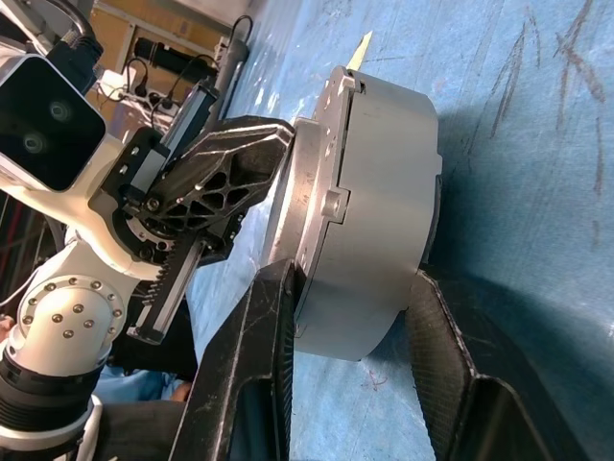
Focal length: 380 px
The motor housing near (384, 173) appears at a camera distance of 8.9 cm.
The z-distance from the camera to the spot at pixel (564, 68) is 9.4 cm.
Comparing how far the spot at pixel (76, 242) and the spot at pixel (224, 331) are from the camera, the farther is the spot at pixel (76, 242).
From the viewpoint of this photo, the spot at pixel (37, 276) is 21.2 cm away.
The estimated depth of the spot at pixel (533, 75) from the camera is 10.3 cm.
Straight-line distance, the motor housing near (384, 173) to the spot at pixel (37, 276): 21.3 cm.
